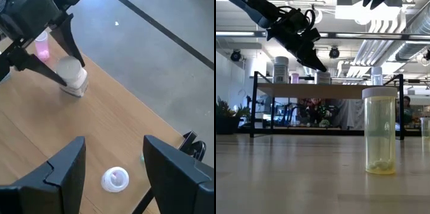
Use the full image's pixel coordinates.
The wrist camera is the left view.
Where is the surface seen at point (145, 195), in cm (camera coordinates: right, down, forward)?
(6.2, 14.3, 32.4)

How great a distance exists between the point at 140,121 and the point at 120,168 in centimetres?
14.1

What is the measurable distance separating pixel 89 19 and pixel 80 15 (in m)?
0.090

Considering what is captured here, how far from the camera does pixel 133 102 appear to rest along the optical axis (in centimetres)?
39.3

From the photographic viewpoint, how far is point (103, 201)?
312 mm

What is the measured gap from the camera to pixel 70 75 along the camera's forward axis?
31.8cm

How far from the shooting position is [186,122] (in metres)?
1.543

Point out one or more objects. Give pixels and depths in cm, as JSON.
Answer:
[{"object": "white-capped bottle", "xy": [114, 179], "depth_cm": 26.2}, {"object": "pink bottle", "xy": [42, 46], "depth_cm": 36.1}]

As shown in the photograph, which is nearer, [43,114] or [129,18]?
[43,114]

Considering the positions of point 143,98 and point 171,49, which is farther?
point 171,49

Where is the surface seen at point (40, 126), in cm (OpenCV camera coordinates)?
(-11.6, 3.4, 34.4)

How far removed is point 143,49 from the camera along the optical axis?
1.770m

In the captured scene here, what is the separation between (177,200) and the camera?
72 millimetres

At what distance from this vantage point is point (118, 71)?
163.8 cm

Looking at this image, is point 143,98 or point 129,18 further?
point 129,18

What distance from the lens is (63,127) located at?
13.77 inches

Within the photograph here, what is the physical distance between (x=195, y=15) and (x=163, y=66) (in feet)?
2.519

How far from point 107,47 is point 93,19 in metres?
0.328
